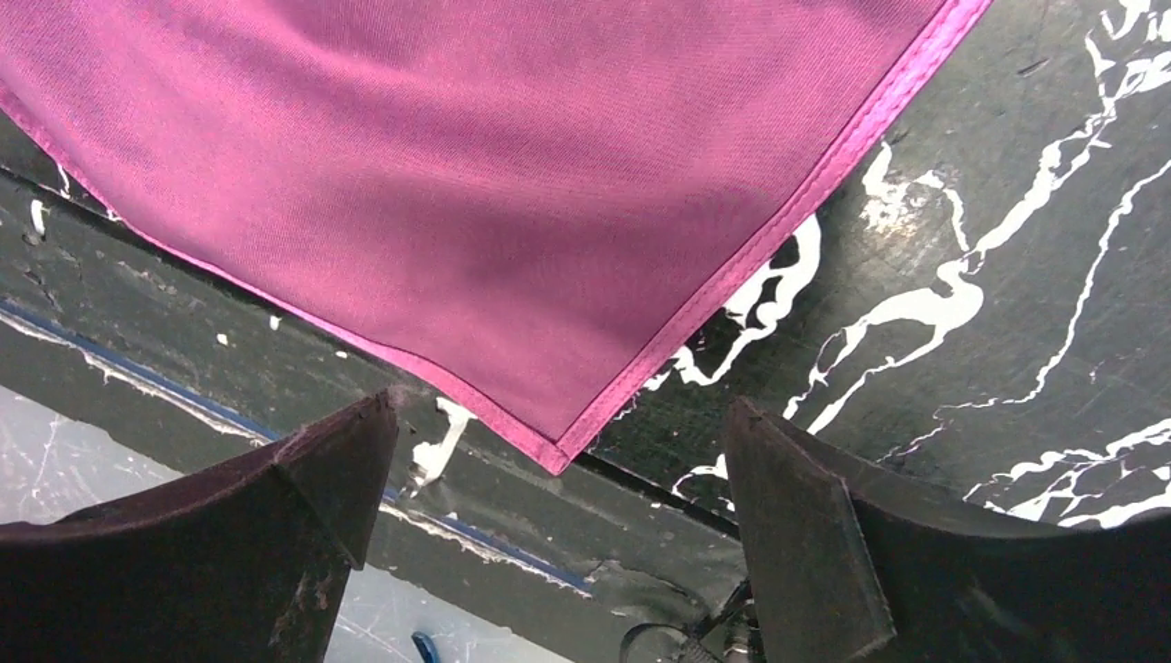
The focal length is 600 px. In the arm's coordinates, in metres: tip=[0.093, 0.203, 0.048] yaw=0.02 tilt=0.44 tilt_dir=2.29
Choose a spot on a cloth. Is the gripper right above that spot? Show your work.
Cloth: at (497, 178)
Where the gripper would land: (593, 336)
Error right in the picture ~ -0.026 m
Error up in the picture ~ 0.047 m
Picture right, in the arm's axes = (cos(yaw), sin(yaw)) = (cos(0.02), sin(0.02)) = (1.000, 0.020)
Picture up, in the arm's axes = (-sin(yaw), cos(yaw)) = (-0.020, 1.000)
Move = error right * picture right + error up * picture up = -0.026 * (1.000, 0.020) + 0.047 * (-0.020, 1.000) = (-0.027, 0.046) m
Goal = tip + move = (0.093, 0.203) + (-0.027, 0.046) = (0.066, 0.249) m
Distance to move = sqrt((-0.027)**2 + 0.046**2) = 0.053 m
Lined up (within 0.02 m)? 0.053 >= 0.02, so no
